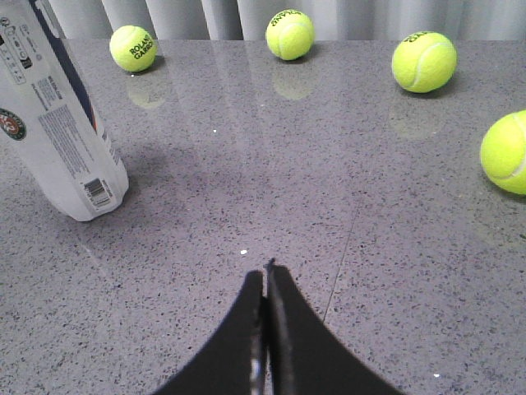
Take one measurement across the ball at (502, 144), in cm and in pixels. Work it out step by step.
Real span: about 5.6 cm
Endpoints: (502, 117), (502, 189)
Span in the image = 189 - 117 = 72 px
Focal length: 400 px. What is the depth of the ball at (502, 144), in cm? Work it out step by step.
Depth = focal length * real span / span in the image = 400 * 5.6 / 72 = 31.1 cm
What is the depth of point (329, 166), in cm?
38.7
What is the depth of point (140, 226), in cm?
36.7
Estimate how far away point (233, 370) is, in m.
0.068
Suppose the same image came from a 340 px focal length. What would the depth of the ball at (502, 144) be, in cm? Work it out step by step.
Depth = focal length * real span / span in the image = 340 * 5.6 / 72 = 26.4 cm
